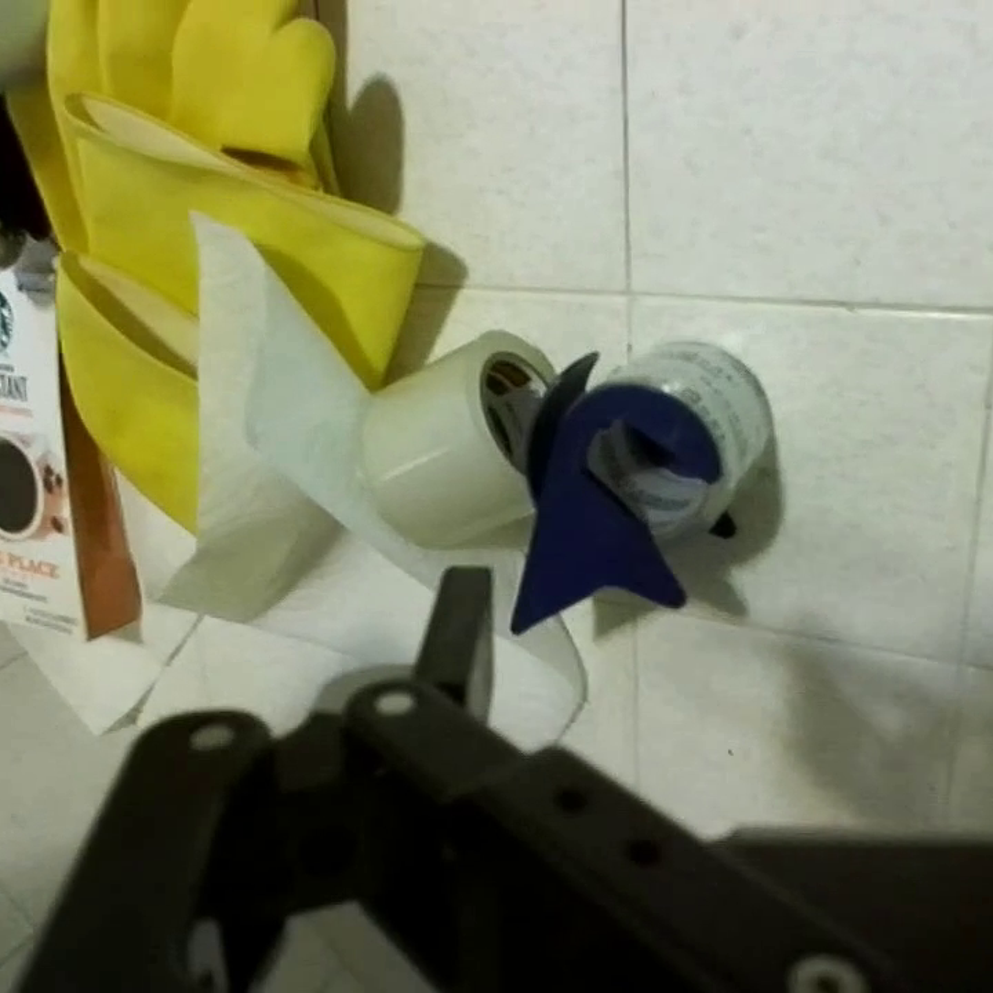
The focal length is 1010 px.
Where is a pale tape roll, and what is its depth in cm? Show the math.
Pixel: (448, 418)
Opposite edges: (426, 365), (509, 522)
Span in pixels = √((509 − 426)² + (522 − 365)²) = 178 px
Actual span ≈ 5.5 cm
Depth = focal length × actual span / span in pixels = 1010 × 5.5 / 178 = 31.2 cm
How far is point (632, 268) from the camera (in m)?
0.315
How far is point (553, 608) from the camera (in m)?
0.300
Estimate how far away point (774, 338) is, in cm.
30.3
